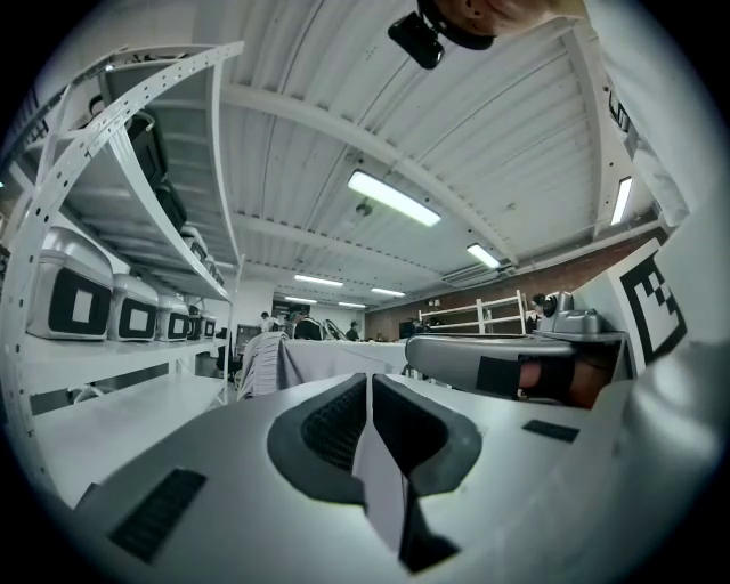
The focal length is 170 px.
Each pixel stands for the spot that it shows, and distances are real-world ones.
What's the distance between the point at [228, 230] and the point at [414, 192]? About 81.5 inches.
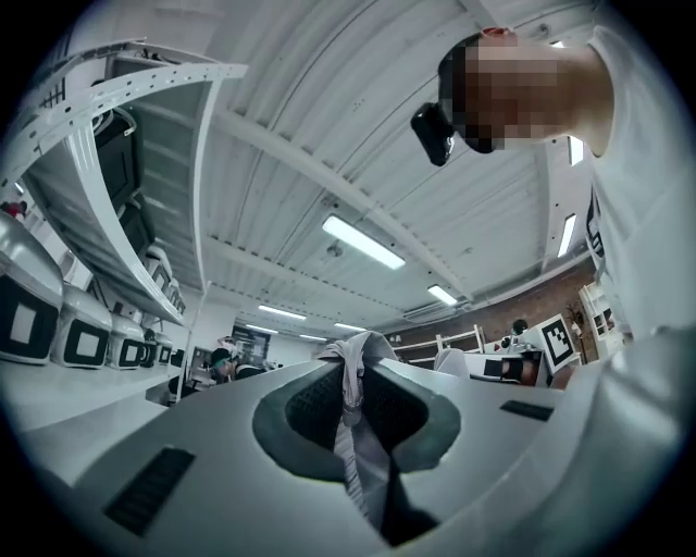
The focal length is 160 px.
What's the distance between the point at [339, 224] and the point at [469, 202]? About 62.9 inches.
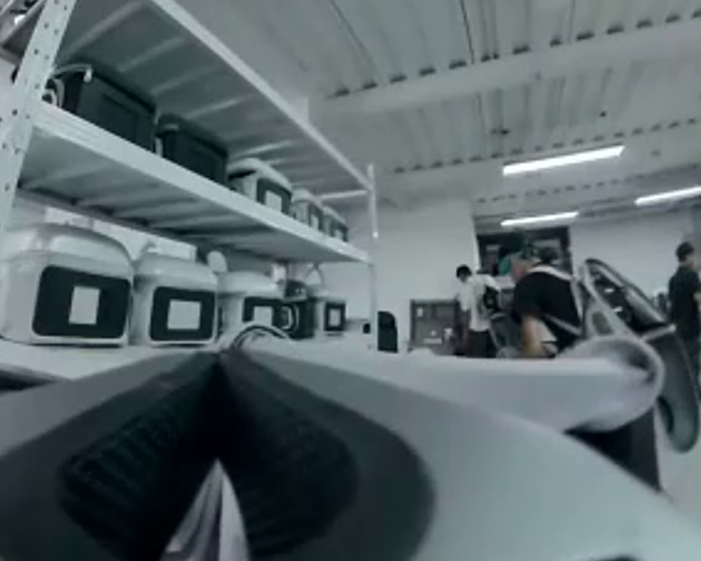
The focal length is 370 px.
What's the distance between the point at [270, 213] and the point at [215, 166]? About 8.8 inches.
